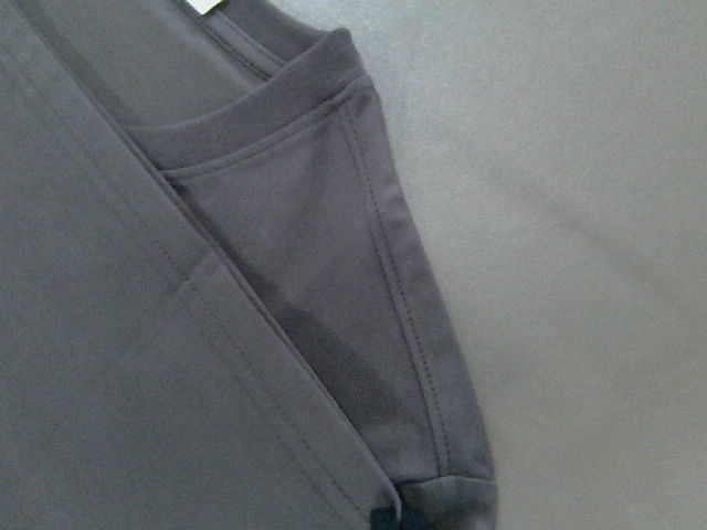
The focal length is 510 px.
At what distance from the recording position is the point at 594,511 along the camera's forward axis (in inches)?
6.12

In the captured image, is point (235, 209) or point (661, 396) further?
point (235, 209)

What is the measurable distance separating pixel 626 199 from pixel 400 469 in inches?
4.41

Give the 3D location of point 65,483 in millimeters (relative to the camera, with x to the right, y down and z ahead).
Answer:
(-111, 85, 196)

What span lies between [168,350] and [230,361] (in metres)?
0.027

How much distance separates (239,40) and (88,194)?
86 mm

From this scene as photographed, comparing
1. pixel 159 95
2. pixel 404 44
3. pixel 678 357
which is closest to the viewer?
pixel 678 357

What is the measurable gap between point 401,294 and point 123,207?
0.380ft

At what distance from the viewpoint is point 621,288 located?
15.8 cm

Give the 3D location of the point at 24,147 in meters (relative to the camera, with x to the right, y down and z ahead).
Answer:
(-0.137, -0.048, 0.212)

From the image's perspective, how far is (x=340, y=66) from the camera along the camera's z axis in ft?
0.588

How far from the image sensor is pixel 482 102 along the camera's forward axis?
0.557 feet

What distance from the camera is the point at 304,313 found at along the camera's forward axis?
182 millimetres

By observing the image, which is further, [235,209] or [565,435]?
[235,209]

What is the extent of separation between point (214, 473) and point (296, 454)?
3.3cm

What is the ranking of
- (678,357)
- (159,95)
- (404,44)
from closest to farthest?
1. (678,357)
2. (404,44)
3. (159,95)

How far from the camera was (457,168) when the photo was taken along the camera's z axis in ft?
0.557

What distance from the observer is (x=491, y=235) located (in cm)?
16.7

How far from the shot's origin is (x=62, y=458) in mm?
197

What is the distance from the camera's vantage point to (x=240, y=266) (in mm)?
189

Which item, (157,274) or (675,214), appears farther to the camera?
(157,274)

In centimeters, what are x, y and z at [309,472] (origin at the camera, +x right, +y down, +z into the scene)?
(-1.5, 7.0, 17.2)

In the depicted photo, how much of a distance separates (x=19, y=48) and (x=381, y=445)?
216mm
